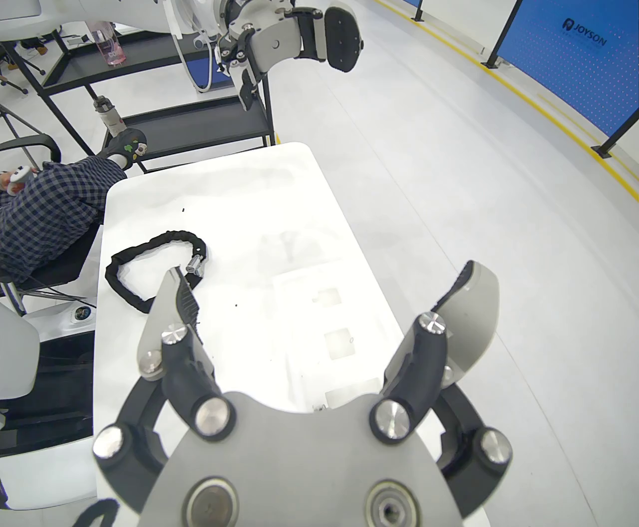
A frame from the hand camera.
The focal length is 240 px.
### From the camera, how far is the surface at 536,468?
78.2 cm.

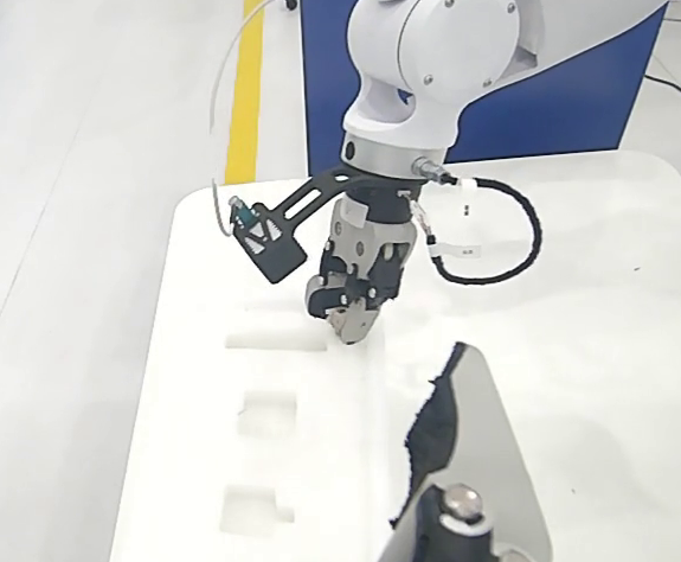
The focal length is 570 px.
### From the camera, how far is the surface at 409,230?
47.9 cm.

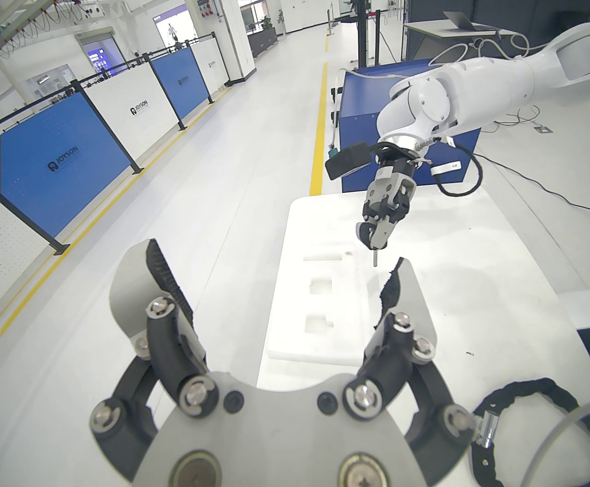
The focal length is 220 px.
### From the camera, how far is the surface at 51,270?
192.4 cm.

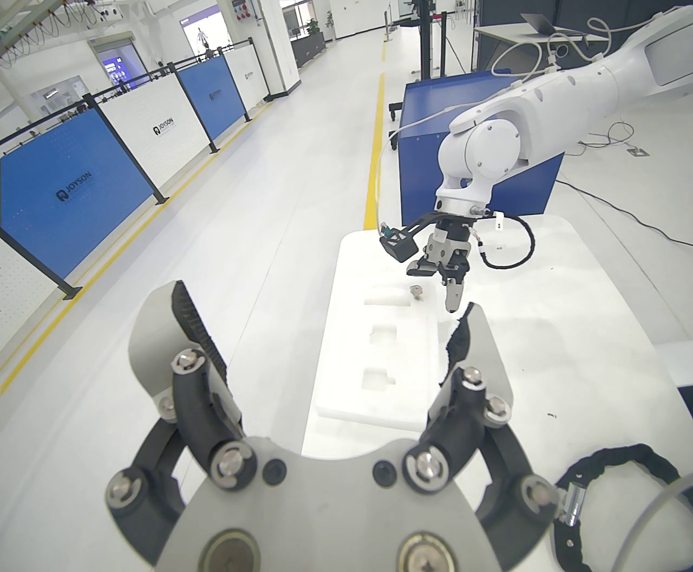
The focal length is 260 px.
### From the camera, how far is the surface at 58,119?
210.6 cm.

